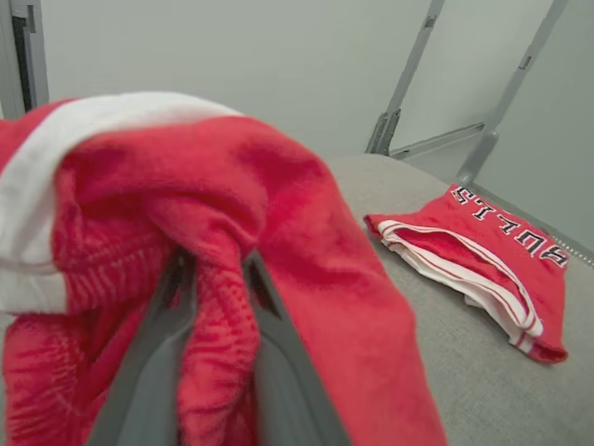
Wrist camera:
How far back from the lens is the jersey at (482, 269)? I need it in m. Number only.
0.430
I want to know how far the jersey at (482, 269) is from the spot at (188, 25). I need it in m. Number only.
0.551
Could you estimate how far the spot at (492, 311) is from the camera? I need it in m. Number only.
0.410
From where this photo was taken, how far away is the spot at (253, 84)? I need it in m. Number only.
0.820
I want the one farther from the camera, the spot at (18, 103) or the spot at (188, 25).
spot at (188, 25)
